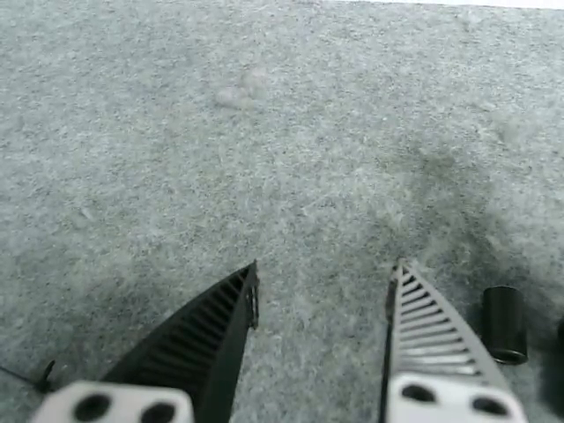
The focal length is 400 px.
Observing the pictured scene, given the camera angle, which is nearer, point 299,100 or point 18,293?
point 18,293

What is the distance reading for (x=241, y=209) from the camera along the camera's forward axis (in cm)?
23.8

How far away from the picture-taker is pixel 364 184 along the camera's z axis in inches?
9.76

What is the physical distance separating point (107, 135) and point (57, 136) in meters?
0.034

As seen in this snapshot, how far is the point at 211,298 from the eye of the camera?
0.372ft

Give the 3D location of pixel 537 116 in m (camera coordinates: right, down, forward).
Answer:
(0.182, -0.067, 0.285)

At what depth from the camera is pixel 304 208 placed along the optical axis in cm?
23.8

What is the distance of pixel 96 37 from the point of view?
0.351m

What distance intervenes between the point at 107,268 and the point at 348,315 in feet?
0.428

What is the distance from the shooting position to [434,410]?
2.81 inches

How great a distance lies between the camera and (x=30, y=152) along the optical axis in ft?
0.881

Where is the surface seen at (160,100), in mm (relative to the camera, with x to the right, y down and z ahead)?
(-91, -83, 299)

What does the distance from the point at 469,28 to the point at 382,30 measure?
77 millimetres

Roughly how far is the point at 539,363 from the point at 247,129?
215 mm

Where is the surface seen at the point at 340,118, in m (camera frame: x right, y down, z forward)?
(0.042, -0.066, 0.285)

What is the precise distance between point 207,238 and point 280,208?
1.83 inches

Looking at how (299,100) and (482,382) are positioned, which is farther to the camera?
(299,100)

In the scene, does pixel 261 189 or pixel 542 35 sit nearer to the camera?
pixel 261 189

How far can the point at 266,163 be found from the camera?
0.853 ft

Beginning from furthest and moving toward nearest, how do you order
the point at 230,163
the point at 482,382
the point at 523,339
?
1. the point at 230,163
2. the point at 523,339
3. the point at 482,382

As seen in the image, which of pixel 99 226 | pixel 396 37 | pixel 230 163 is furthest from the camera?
pixel 396 37

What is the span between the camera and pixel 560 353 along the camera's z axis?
0.606 feet

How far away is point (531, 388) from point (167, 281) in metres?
0.180
